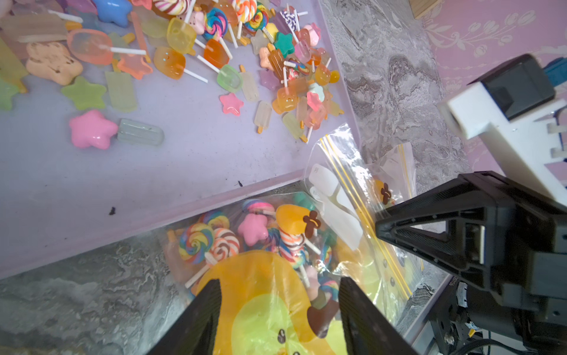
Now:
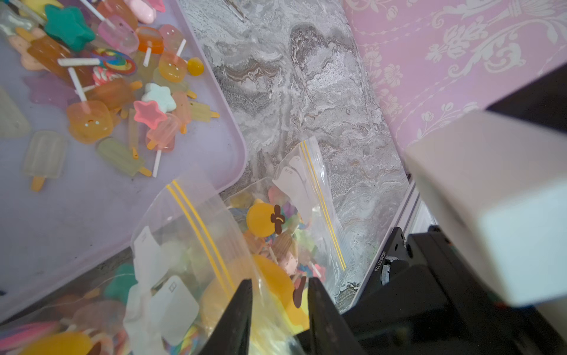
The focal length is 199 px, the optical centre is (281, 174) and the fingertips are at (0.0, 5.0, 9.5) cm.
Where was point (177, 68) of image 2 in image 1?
[327, 75]
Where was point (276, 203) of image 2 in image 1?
[384, 182]
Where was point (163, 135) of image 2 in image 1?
[317, 116]
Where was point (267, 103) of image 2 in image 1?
[371, 111]
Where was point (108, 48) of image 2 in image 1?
[296, 58]
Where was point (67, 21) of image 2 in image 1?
[286, 41]
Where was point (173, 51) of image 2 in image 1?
[324, 64]
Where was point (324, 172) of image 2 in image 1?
[414, 175]
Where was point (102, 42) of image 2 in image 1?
[293, 55]
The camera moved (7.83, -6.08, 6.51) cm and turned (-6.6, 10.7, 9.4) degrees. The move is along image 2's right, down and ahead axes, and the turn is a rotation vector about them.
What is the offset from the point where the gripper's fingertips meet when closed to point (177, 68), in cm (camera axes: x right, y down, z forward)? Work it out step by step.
In image 1: (327, 75)
Lens distortion: small
Without the rotation = (327, 75) rotated by (6.6, -10.7, -9.4) degrees = (272, 43)
Parallax in x = 272 - 177 = 95 px
Pixels from centre = 272 - 281 = -9 px
Depth = (focal length * move right - pixels from centre * move ahead) / parallax = (199 * 7.83 - (-9) * 6.51) / 95 = (1558.17 - (-58.59)) / 95 = 1616.76 / 95 = 17.0 cm
Right of the camera ~ -8.9 cm
Down from the camera ~ -8.5 cm
From the fingertips = (right, down, depth) - fingertips = (-8.9, -8.5, 17.0) - (0.0, 5.0, 9.5) = (-8.9, -13.5, 7.5) cm
Between the fingers? no
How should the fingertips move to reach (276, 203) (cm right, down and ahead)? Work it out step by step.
In image 1: (384, 182)
Lens distortion: small
Without the rotation = (384, 182) rotated by (6.6, -10.7, -9.4) degrees = (339, 146)
Parallax in x = 339 - 276 = 63 px
Pixels from centre = 339 - 281 = 58 px
Depth = (focal length * move right - pixels from centre * move ahead) / parallax = (199 * 7.83 - 58 * 6.51) / 63 = (1558.17 - 377.58) / 63 = 1180.59 / 63 = 18.7 cm
Right of the camera = (x - centre x) * depth / focal length = (276 - 281) * 18.7 / 199 = -0.5 cm
Down from the camera = (y - centre y) * depth / focal length = (203 - 174) * 18.7 / 199 = 2.7 cm
From the fingertips = (right, down, depth) - fingertips = (-0.5, 2.7, 18.7) - (0.0, 5.0, 9.5) = (-0.5, -2.3, 9.2) cm
Between the fingers? no
